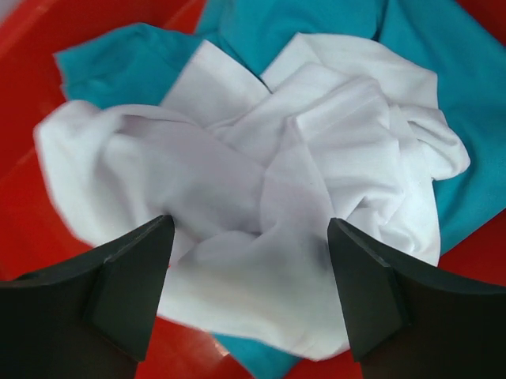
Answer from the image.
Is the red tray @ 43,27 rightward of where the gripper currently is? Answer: No
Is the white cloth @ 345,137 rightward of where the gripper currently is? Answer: Yes
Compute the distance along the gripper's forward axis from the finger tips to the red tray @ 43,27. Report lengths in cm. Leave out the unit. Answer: 10.1
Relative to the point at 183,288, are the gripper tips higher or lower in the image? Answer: Higher
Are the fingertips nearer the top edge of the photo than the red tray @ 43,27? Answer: No
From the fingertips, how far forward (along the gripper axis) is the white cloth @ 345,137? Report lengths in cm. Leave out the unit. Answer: 5.0
